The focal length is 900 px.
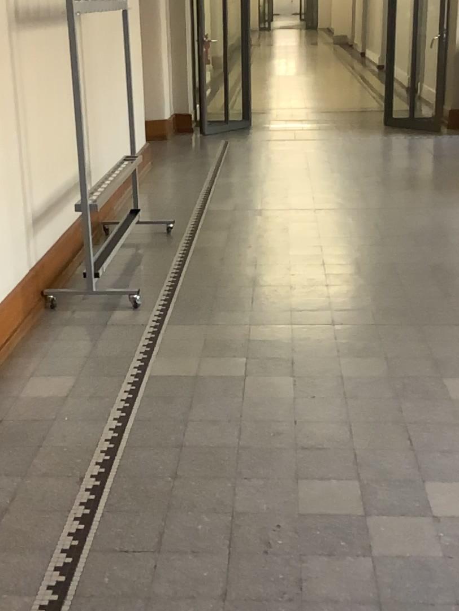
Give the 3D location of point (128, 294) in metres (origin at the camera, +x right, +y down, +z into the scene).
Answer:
(-0.53, -0.06, 4.67)

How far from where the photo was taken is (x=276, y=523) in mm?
2739

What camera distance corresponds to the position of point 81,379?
3.73m

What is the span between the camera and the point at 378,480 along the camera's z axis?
295cm

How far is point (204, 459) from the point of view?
3108mm

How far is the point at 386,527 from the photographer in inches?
106

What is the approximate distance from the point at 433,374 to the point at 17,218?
83.6 inches

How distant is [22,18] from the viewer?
4.50m

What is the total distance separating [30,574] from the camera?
8.25 feet

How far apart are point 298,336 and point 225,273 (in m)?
0.93

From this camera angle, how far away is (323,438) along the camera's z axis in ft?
10.6

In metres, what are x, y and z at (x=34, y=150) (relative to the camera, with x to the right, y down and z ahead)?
(-1.04, -0.83, 4.75)

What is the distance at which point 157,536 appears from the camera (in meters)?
2.69

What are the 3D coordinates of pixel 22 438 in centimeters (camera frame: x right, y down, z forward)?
(-74, 47, 325)
